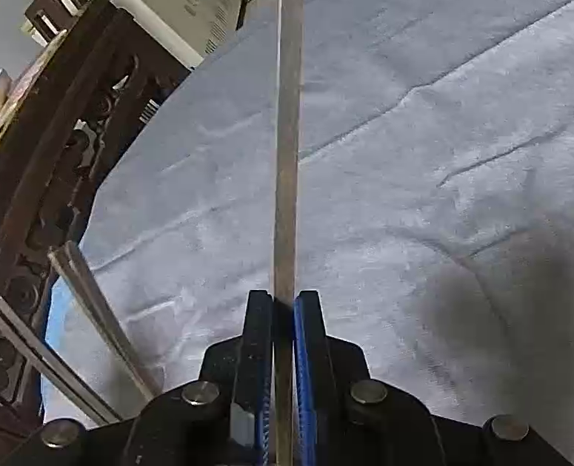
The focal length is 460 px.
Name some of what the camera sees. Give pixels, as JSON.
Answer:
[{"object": "like metal utensil", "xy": [289, 122]}]

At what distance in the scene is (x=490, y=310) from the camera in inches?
10.68

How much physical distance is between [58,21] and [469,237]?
1598mm

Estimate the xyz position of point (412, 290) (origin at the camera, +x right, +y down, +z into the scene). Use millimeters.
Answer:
(89, 42, 314)

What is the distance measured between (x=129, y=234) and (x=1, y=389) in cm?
30.8

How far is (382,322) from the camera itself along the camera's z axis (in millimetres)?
318

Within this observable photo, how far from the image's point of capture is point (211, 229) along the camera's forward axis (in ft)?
1.624

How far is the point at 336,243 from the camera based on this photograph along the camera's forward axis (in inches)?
14.90

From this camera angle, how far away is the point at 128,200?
25.95 inches

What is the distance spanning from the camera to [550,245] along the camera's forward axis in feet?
0.860

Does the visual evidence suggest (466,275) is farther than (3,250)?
No

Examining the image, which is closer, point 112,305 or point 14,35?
point 112,305

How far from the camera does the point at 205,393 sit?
0.271ft

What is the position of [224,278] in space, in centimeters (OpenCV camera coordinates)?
(-6.2, 4.5, 44.4)

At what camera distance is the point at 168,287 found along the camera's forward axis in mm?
491

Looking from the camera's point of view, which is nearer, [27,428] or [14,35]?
[27,428]

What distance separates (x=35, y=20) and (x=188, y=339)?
1580 millimetres

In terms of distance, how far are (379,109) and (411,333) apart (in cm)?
22.5
